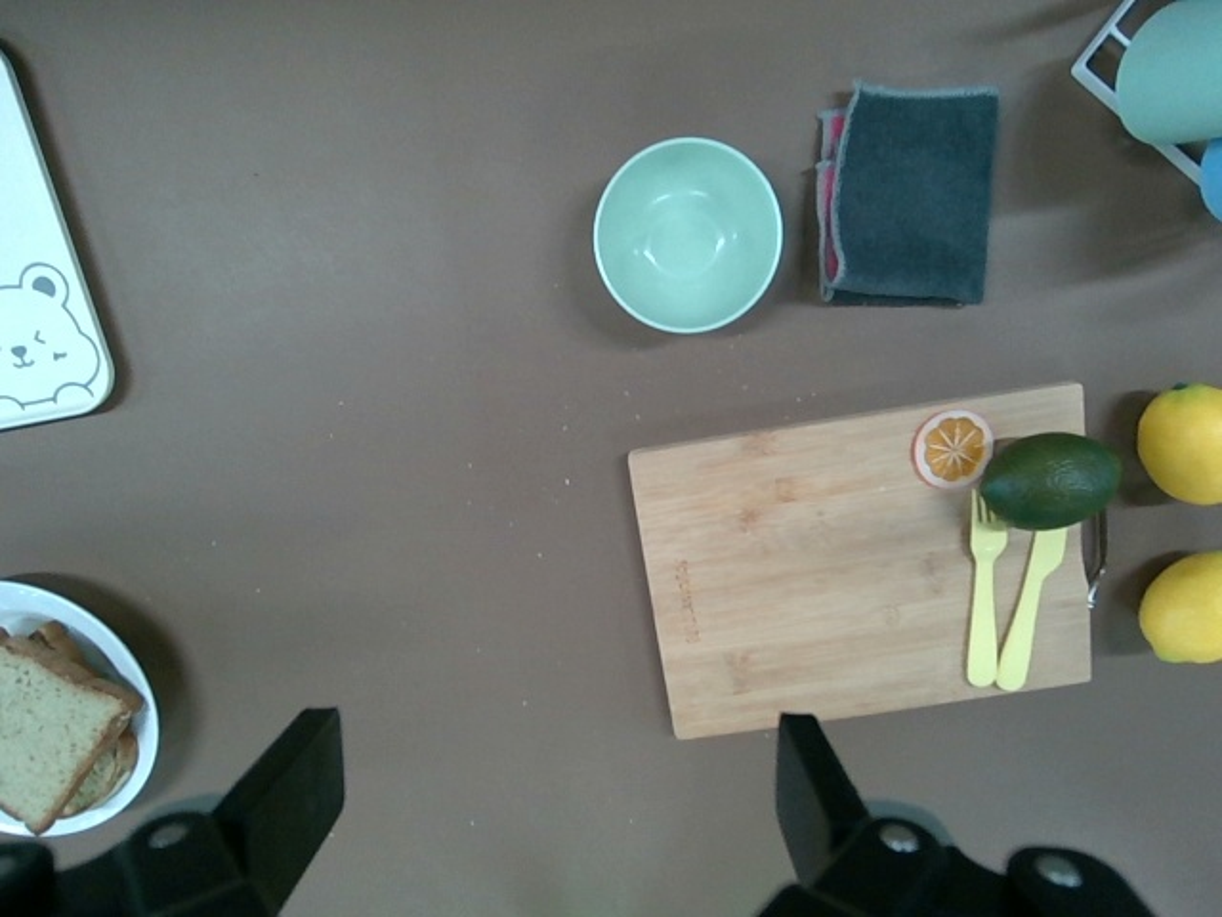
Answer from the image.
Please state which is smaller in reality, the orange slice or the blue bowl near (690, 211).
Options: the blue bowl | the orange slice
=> the orange slice
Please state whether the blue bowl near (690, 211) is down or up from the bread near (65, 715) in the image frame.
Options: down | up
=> up
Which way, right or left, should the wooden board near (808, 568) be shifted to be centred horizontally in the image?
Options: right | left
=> left
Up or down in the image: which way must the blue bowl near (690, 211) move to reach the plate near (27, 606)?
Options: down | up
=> down
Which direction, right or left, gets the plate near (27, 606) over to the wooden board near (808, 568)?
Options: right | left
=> right
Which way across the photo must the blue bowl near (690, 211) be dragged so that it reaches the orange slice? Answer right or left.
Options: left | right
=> right
